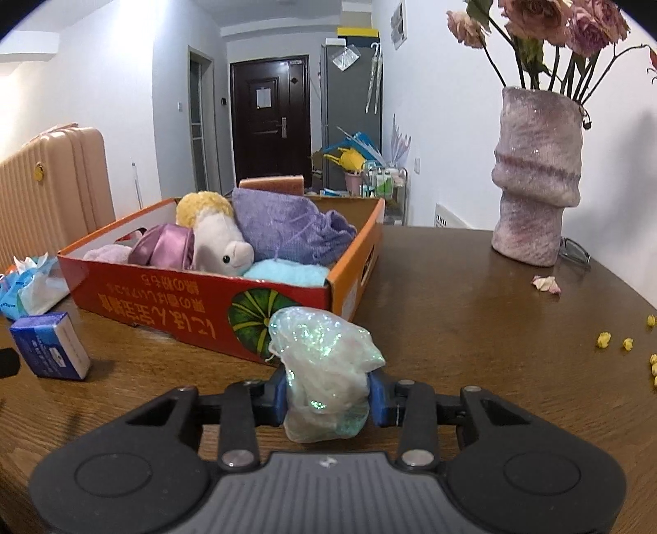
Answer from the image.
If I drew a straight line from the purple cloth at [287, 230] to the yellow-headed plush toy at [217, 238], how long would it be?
roughly 6.7 cm

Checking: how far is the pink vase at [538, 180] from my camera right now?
29.2 cm.

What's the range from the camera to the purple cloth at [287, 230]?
Its depth is about 28.2 cm.

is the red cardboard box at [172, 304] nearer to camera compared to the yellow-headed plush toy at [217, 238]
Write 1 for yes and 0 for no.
1

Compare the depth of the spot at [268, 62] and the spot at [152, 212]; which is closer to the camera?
The spot at [152, 212] sits closer.

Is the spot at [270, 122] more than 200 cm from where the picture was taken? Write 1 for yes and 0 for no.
1

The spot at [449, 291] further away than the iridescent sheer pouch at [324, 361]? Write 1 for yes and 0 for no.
1

